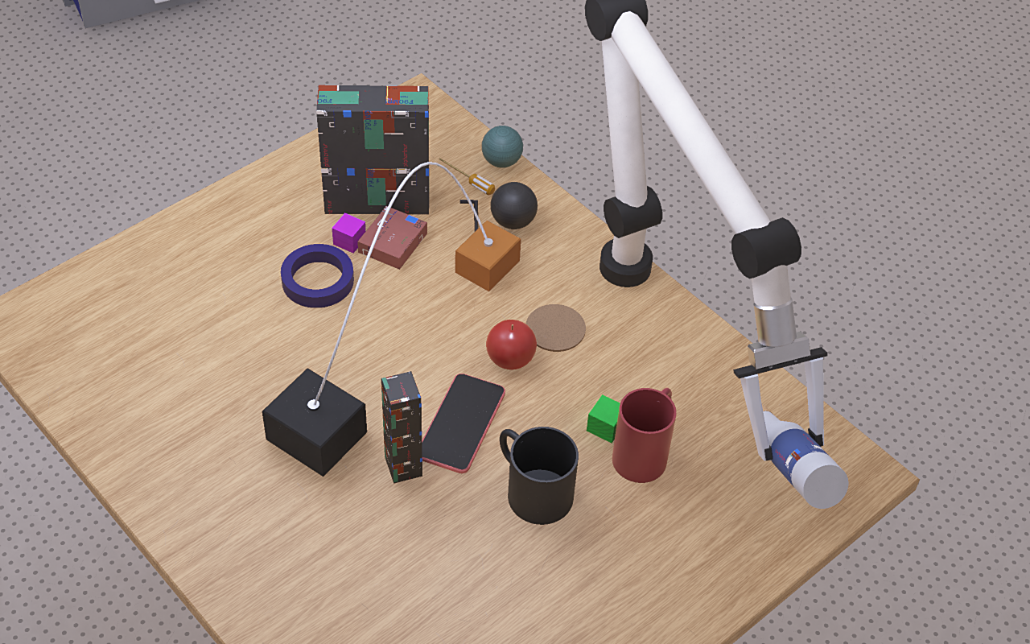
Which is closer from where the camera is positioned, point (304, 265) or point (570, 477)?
point (570, 477)

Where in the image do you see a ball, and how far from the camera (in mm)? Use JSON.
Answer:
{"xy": [502, 146], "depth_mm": 2413}

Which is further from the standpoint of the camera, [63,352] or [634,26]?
[63,352]

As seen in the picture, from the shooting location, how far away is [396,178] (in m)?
2.327

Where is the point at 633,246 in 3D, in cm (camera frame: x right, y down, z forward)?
(17.4, -11.0, 225.9)

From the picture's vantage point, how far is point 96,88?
144.19 inches

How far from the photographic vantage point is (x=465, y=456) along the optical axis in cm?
208.6

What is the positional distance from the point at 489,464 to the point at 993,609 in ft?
4.023

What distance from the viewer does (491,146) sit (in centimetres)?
241.7

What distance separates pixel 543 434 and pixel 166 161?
1.784m

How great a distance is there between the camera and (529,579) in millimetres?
1975

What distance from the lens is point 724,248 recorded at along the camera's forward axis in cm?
340.0

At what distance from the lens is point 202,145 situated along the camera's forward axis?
139.74 inches

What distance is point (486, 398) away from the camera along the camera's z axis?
2150 millimetres

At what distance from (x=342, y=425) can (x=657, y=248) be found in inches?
58.62

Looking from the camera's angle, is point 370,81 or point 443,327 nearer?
point 443,327

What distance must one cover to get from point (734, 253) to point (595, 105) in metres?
1.810

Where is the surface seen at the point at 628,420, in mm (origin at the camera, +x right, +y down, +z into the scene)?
(153, 133, 2081)
